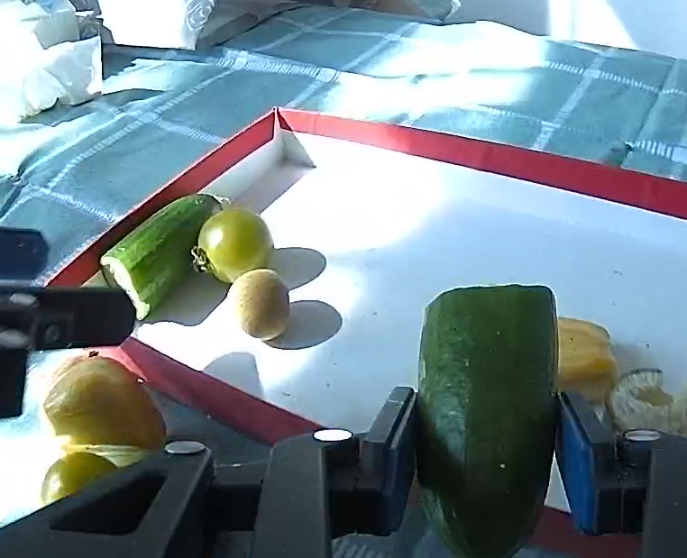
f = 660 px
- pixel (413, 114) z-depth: 17.5 inches
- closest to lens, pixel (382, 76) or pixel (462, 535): pixel (462, 535)
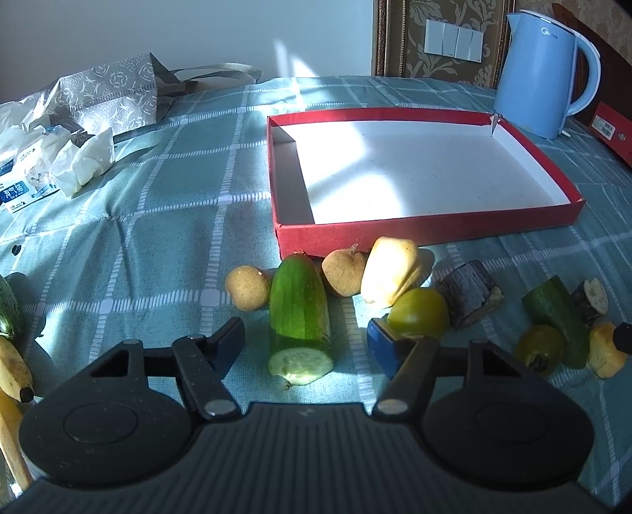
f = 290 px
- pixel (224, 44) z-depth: 21.8 inches
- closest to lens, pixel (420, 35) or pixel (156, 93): pixel (156, 93)
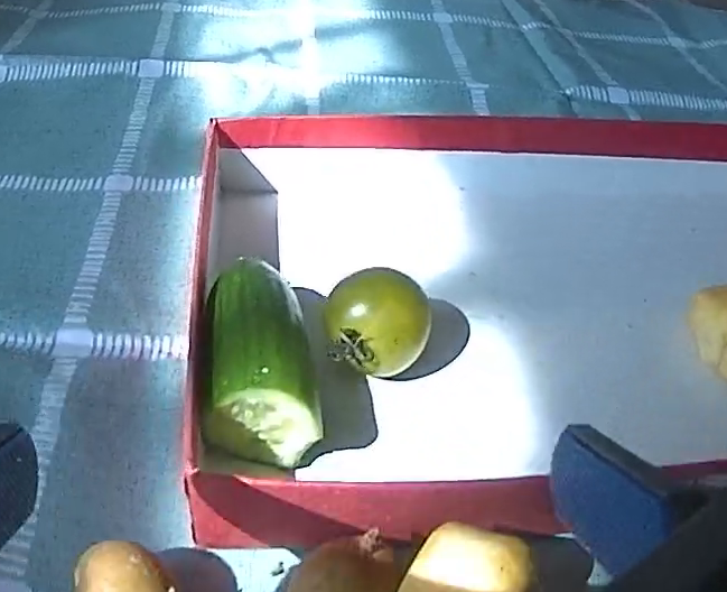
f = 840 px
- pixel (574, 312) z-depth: 12.1 inches
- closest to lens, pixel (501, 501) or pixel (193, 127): pixel (501, 501)
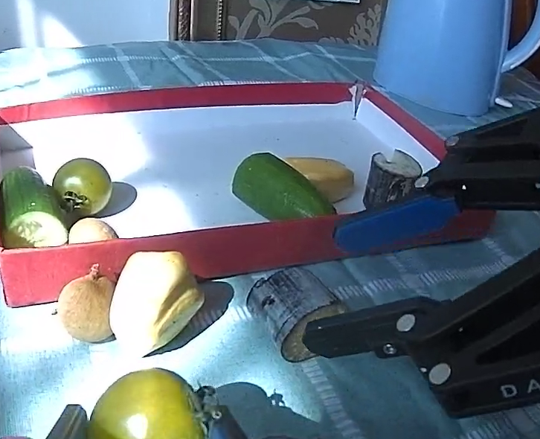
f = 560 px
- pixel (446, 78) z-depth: 23.3 inches
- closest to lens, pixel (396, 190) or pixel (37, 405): pixel (37, 405)
